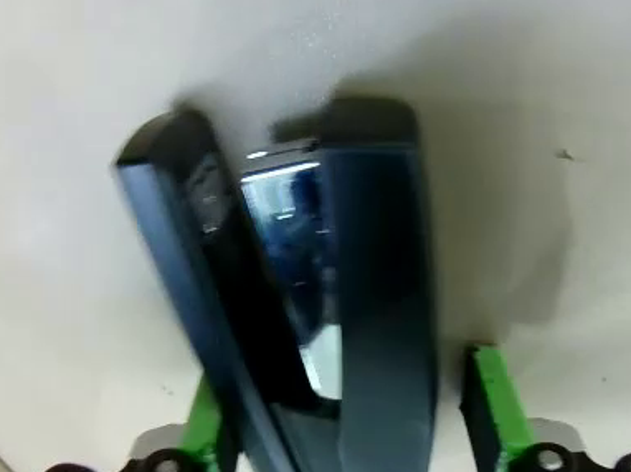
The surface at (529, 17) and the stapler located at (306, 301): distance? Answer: 2.8 inches.
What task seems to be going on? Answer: Gripping an object on a table
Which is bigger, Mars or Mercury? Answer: Mars
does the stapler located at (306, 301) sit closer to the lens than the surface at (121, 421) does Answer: Yep.
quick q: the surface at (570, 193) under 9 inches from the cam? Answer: Yep.
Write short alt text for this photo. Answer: A dark, V-shaped object with a shiny reflective middle lies on a pale surface near a robot gripper.
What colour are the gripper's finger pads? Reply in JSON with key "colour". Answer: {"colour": "green"}
